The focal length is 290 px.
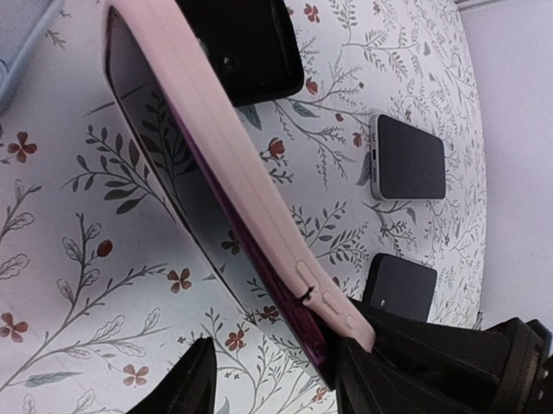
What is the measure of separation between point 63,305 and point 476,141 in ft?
1.934

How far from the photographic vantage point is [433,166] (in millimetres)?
277

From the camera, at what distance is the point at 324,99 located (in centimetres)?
18.8

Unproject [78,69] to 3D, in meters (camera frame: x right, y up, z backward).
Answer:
(-0.084, 0.057, -0.098)

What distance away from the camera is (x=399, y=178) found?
233mm

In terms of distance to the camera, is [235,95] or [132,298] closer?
[132,298]

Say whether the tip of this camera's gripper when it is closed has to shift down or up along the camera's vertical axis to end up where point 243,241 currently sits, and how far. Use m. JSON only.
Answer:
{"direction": "up", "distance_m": 0.043}

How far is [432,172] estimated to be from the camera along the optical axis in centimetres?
27.6

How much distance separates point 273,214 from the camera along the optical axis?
0.066m

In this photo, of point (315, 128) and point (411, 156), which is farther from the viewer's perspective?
point (411, 156)

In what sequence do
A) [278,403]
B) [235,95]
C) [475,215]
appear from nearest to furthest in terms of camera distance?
[235,95]
[278,403]
[475,215]

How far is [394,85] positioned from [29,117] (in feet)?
0.904

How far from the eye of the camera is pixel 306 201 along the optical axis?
17.9cm

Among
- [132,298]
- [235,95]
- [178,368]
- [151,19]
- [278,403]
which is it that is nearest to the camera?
[151,19]

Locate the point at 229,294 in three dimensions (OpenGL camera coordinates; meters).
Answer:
(-0.023, -0.048, -0.147)

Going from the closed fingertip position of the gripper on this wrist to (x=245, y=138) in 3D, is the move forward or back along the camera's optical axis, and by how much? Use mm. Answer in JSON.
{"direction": "back", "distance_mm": 33}

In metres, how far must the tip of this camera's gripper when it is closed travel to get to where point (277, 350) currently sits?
0.086

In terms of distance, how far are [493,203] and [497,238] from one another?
3.00 inches

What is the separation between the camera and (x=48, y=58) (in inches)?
3.51

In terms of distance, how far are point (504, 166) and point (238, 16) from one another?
1.991 ft

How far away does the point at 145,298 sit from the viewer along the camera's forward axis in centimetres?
12.1

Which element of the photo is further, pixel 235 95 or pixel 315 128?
pixel 315 128

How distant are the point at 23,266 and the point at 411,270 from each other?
0.292 metres

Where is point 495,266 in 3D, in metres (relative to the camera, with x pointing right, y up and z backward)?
(0.491, -0.142, -0.516)

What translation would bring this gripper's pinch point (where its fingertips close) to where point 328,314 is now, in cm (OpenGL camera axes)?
(1.6, 1.9, 1.3)

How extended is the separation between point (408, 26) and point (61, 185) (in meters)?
0.361

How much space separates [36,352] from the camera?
0.087 m
